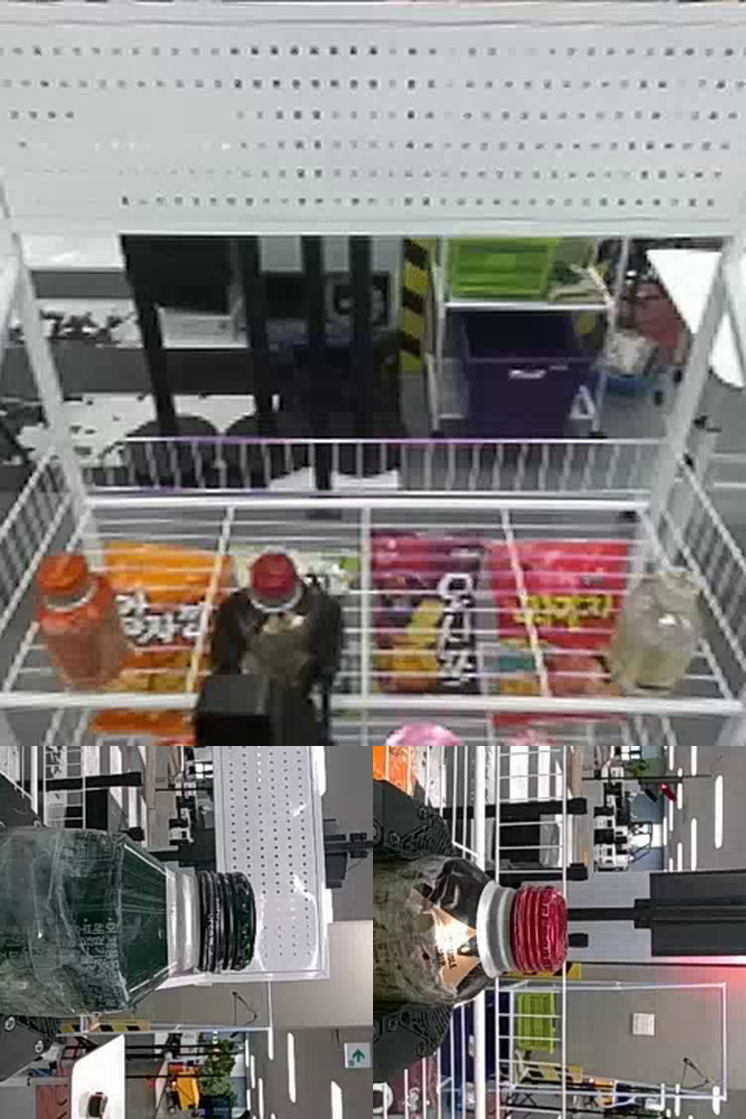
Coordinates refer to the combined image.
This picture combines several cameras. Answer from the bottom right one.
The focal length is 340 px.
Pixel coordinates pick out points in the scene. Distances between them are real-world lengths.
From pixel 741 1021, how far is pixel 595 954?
2.919 ft

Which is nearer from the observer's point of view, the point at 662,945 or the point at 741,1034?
the point at 662,945

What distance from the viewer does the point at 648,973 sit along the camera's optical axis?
1922 mm

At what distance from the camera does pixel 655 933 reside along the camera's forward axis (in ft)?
4.204

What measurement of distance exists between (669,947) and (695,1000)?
733mm

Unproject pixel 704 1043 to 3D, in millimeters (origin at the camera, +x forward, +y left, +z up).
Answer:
(1806, -800, -611)

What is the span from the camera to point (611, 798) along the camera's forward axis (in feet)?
28.754

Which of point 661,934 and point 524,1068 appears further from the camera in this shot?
point 524,1068

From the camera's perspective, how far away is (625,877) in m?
1.946

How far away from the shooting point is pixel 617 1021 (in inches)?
76.63

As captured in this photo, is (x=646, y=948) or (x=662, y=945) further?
(x=646, y=948)

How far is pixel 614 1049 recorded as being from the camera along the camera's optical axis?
192.8 cm

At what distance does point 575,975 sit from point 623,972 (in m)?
0.284

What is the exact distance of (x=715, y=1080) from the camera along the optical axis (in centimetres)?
176.6

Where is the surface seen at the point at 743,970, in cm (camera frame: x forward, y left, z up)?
(182.0, -102.7, -21.2)

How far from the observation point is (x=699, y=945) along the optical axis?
1246 millimetres

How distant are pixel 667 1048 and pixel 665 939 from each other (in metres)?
0.871
